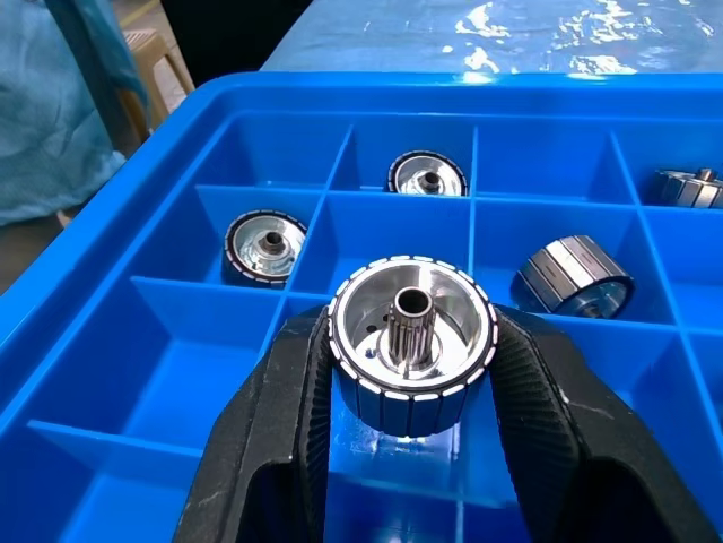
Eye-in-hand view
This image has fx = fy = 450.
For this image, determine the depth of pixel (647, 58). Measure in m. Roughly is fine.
0.29
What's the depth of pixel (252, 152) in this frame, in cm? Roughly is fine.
20
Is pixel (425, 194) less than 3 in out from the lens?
nope
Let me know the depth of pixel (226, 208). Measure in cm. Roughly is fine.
17
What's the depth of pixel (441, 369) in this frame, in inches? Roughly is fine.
3
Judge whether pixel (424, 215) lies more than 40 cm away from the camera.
nope
